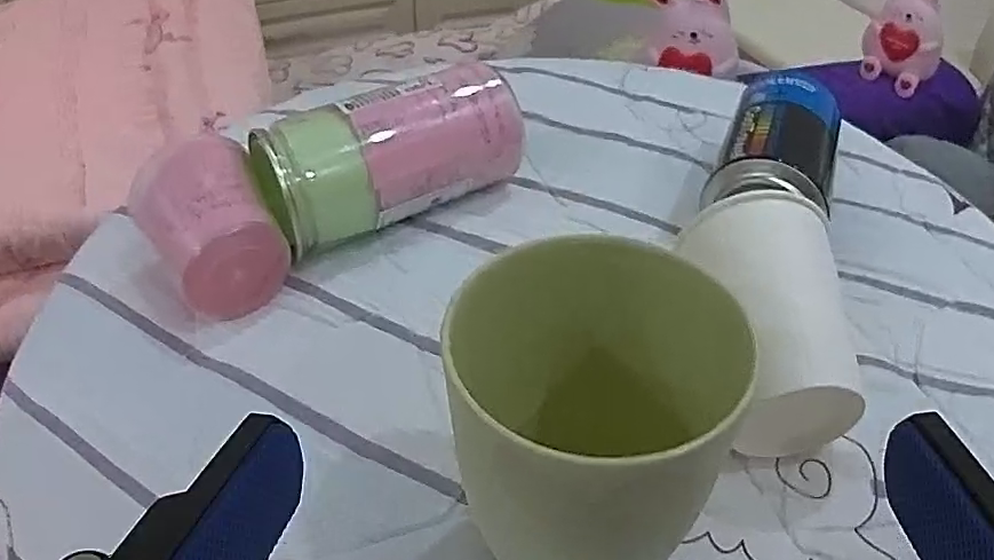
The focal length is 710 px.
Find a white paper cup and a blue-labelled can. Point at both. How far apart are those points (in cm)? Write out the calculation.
White paper cup: at (765, 245), depth ~ 26.4 cm
Blue-labelled can: at (785, 127), depth ~ 34.6 cm
Gap in the image plane ~ 6.5 cm
Depth gap = 34.6 - 26.4 = 8.2 cm
Total distance = sqrt(gap in the image plane**2 + depth gap**2) = sqrt(6.5**2 + 8.2**2) = 10.5 cm
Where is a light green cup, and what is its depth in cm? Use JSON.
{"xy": [601, 364], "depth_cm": 22.3}
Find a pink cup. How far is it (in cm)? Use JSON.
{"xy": [193, 199], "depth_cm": 27.7}
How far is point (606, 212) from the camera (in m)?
0.379
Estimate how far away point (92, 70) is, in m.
0.860
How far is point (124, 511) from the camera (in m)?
0.205
